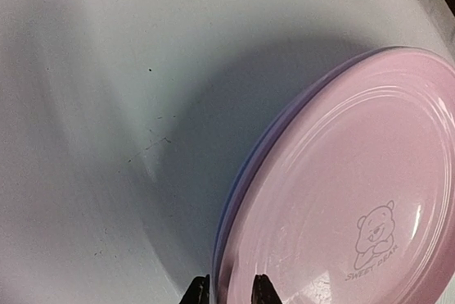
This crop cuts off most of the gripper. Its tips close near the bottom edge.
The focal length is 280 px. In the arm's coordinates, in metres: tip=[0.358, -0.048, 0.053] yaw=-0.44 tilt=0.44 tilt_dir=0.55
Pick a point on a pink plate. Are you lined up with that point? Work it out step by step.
Pink plate: pixel (358, 209)
Where the gripper would land: (229, 289)
Error right in the picture ≈ 0.075 m
Error up in the picture ≈ 0.017 m
Picture right, in the arm's axes = (cos(yaw), sin(yaw)) = (cos(-0.44), sin(-0.44)) = (0.905, -0.426)
Picture up, in the arm's axes = (-sin(yaw), cos(yaw)) = (0.426, 0.905)
Move = error right * picture right + error up * picture up = 0.075 * (0.905, -0.426) + 0.017 * (0.426, 0.905) = (0.075, -0.017) m
Target = tip + move = (0.358, -0.048) + (0.075, -0.017) = (0.433, -0.065) m
Length of the move = sqrt(0.075^2 + (-0.017)^2) = 0.077 m
Lined up (within 0.02 m)? 0.077 >= 0.02, so no
